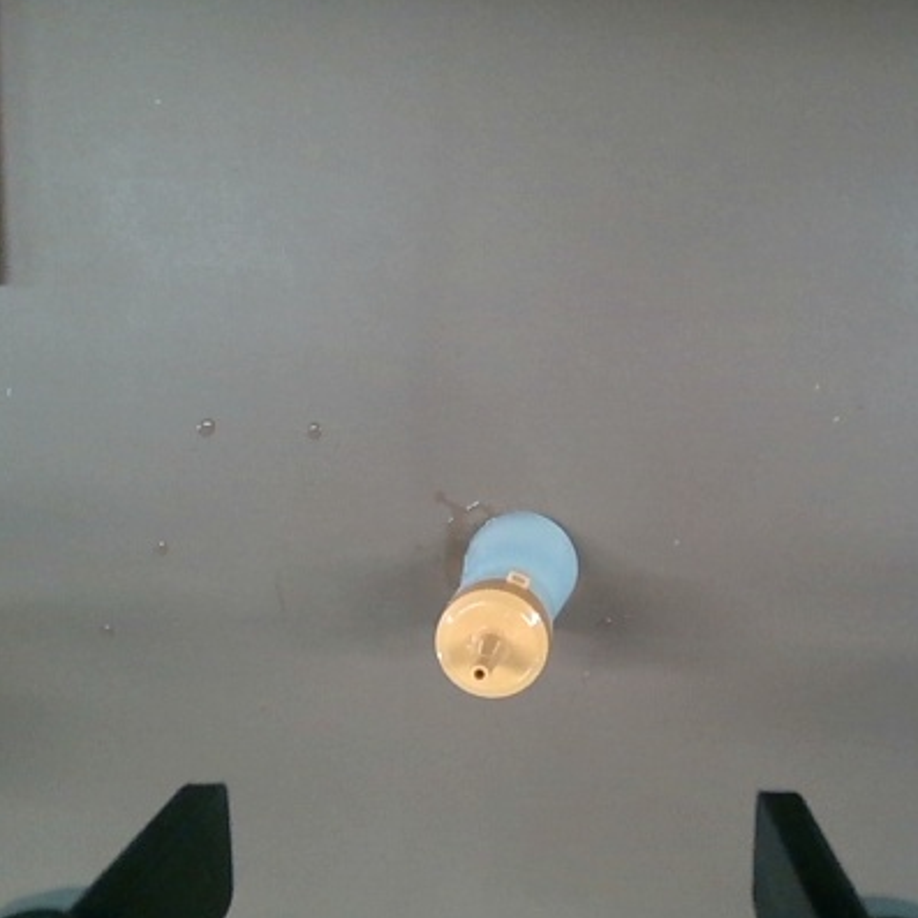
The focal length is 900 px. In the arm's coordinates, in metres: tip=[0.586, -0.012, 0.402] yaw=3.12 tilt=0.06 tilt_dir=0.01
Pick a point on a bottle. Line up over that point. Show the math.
Bottle: at (502, 611)
Where the gripper would land: (572, 504)
Offset right in the image: about -0.027 m
Offset up in the image: about -0.029 m
Image right, in the arm's axes = (cos(yaw), sin(yaw)) = (cos(3.12), sin(3.12)) = (-1.000, 0.022)
Image up, in the arm's axes = (-sin(yaw), cos(yaw)) = (-0.022, -1.000)
Move = offset right * image right + offset up * image up = -0.027 * (-1.000, 0.022) + (-0.029) * (-0.022, -1.000) = (0.028, 0.028) m
New position = tip + move = (0.586, -0.012) + (0.028, 0.028) = (0.614, 0.016) m
Distance to move = sqrt(0.028^2 + 0.028^2) = 0.040 m
Already lined up (within 0.02 m)? 0.040 >= 0.02, so no
